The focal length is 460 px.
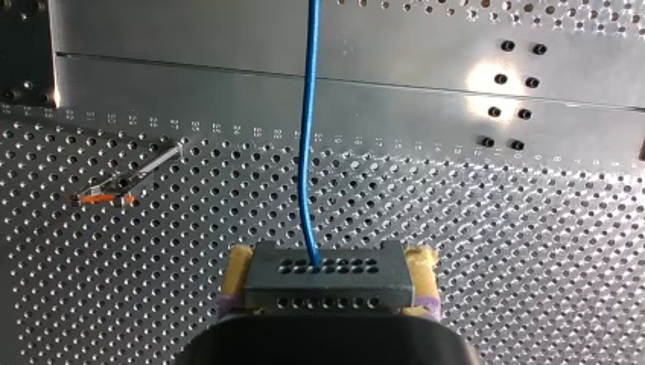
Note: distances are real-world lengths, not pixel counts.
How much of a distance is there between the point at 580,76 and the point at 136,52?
41.6 cm

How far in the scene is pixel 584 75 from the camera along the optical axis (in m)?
0.43

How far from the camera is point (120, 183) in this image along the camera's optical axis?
337 millimetres

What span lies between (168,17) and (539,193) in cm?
39.8

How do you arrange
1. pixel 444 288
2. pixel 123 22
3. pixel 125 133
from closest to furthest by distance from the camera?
1. pixel 123 22
2. pixel 125 133
3. pixel 444 288

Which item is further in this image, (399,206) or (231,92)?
(399,206)

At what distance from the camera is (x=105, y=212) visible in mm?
471

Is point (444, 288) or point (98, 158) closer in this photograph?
point (98, 158)

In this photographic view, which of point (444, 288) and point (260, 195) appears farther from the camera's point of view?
point (444, 288)

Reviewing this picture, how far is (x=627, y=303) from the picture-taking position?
51.0cm

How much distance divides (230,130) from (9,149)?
21.7 cm

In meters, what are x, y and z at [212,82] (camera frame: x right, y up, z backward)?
(-0.106, 0.106, -0.433)

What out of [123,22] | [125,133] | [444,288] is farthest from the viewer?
[444,288]

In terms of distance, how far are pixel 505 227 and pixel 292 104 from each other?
25.5 centimetres

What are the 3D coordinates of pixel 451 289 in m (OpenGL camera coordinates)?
(0.139, -0.104, -0.503)

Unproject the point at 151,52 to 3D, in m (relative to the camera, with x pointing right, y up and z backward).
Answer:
(-0.159, 0.132, -0.423)

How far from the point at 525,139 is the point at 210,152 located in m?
0.31

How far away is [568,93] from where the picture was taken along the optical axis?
44.0 cm

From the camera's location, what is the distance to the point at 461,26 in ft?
1.38

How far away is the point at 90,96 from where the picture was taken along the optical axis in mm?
435

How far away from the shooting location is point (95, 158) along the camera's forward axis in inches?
17.90

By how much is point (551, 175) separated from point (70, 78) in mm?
476

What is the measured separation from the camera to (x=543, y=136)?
45.2cm
